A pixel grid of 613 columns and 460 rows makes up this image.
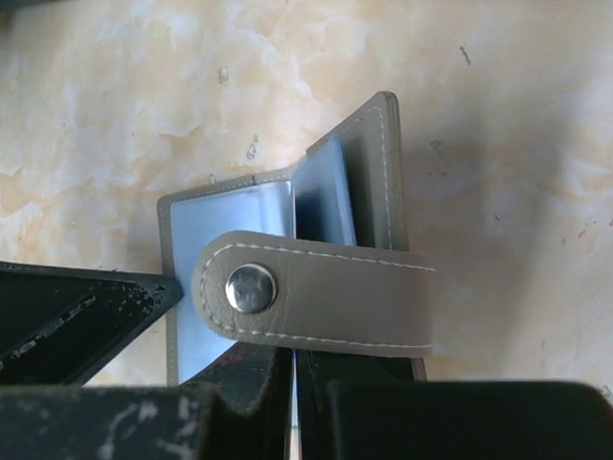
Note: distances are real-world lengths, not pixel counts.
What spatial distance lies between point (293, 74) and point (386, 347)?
0.448 feet

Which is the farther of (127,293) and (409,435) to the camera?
(127,293)

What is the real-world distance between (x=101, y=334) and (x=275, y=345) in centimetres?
12.5

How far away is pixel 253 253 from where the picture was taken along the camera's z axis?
8.3cm

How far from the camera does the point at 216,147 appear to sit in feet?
0.69

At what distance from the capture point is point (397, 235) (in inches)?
3.79

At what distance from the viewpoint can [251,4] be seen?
20.3 cm

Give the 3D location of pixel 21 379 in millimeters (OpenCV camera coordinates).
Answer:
(-101, 53, 166)

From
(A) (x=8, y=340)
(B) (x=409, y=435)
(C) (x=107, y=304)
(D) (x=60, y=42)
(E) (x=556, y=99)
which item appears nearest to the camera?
(B) (x=409, y=435)

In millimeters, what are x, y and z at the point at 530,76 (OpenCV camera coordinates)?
(70, -48, 146)

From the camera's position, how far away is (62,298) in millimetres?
180

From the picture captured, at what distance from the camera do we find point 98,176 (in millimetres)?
252

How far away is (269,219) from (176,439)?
0.16 meters

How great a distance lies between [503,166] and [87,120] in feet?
0.71

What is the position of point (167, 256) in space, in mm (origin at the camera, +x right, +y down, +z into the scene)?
(-66, 13, 225)

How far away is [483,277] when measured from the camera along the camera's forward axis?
15.2 centimetres

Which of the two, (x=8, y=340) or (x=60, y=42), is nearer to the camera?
(x=8, y=340)

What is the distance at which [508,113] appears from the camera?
0.15 m

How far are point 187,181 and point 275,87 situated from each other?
61 millimetres

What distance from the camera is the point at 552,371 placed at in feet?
0.46

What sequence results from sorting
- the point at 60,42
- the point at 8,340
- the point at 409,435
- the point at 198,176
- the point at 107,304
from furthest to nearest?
the point at 60,42, the point at 198,176, the point at 107,304, the point at 8,340, the point at 409,435
